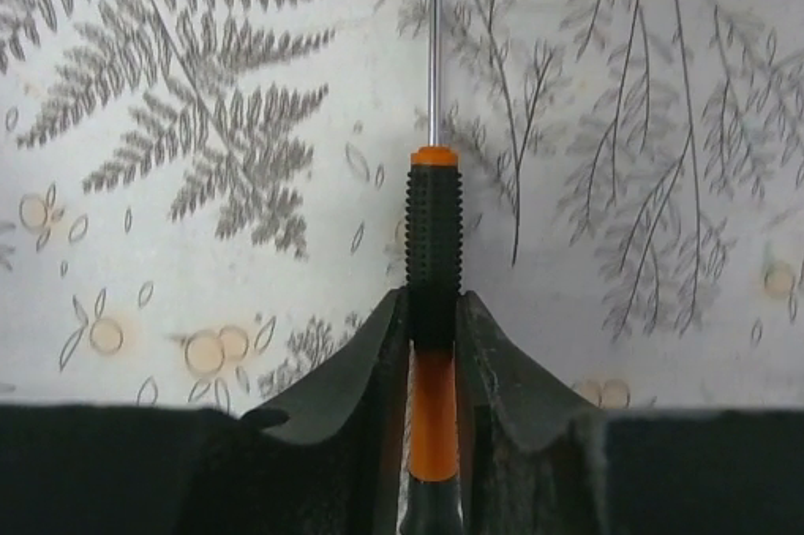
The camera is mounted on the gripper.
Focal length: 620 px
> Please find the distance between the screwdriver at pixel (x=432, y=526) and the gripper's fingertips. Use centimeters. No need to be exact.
5 cm
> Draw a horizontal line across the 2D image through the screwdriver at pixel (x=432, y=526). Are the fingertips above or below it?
above
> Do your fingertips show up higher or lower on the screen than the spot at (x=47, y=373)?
higher
